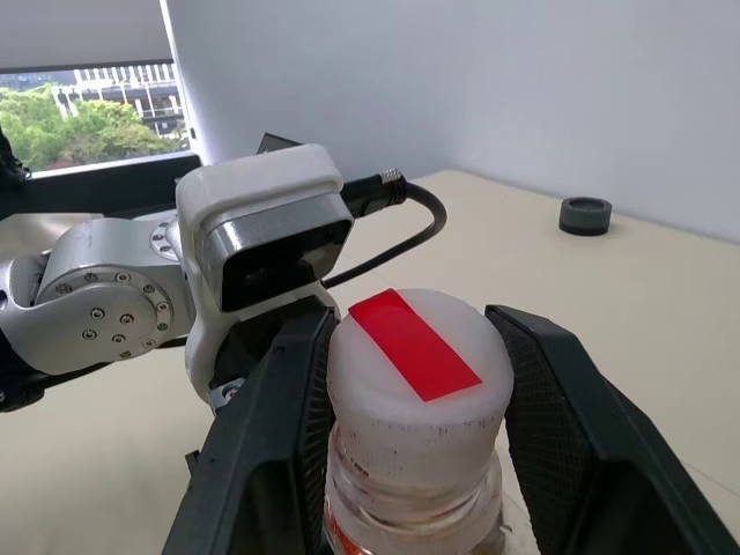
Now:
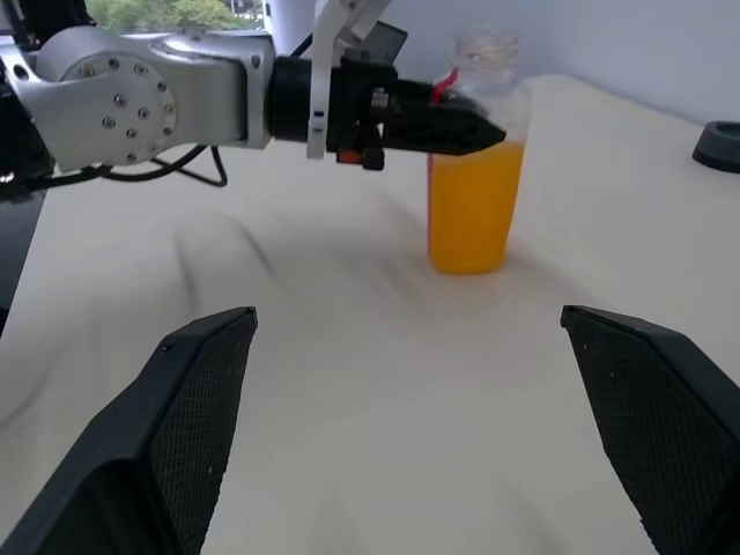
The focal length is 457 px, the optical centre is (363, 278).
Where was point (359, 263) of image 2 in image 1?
hidden
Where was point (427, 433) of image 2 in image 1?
hidden
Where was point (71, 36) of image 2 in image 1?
[43, 215]
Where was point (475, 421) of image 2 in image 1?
hidden
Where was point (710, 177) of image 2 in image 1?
[573, 242]
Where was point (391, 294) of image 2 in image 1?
hidden
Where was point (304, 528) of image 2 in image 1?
out of view
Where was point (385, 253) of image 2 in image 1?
hidden
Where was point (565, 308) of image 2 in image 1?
on the gripper
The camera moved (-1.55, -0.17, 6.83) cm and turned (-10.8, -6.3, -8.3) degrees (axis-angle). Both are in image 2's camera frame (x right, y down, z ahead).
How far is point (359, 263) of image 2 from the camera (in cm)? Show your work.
Same point in image 1: hidden, so can't triangulate
Depth ≈ 34.8 cm
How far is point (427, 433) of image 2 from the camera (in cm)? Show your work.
Same point in image 1: hidden, so can't triangulate
Depth ≈ 23.1 cm
